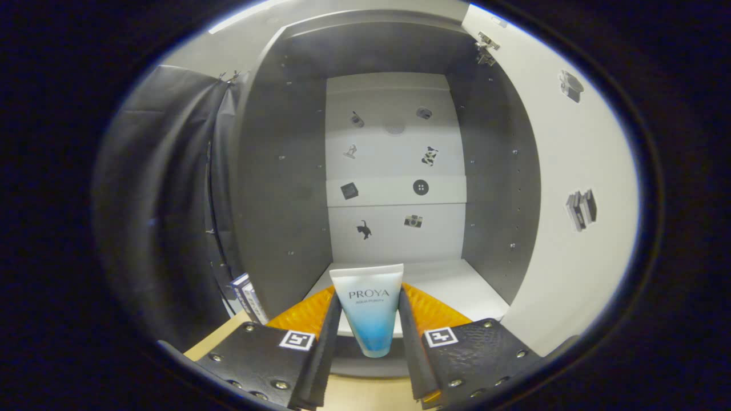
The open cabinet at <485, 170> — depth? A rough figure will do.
313 mm
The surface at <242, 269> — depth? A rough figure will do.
698 mm
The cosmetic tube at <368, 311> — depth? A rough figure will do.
116 mm
